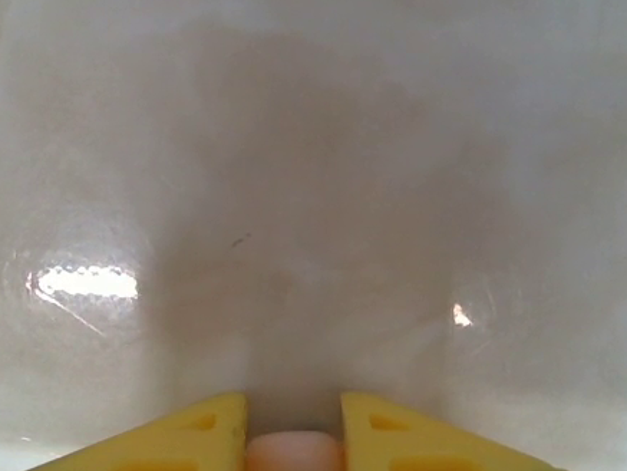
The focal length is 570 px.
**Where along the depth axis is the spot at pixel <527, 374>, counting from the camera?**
0.092 m.

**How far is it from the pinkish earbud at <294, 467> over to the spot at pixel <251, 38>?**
0.062 m.

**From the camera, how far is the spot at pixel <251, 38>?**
0.071 m.

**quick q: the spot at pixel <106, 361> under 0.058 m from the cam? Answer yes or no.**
No.

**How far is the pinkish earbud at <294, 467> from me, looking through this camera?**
0.086 m.

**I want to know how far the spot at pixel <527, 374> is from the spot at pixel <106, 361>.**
0.067 m.

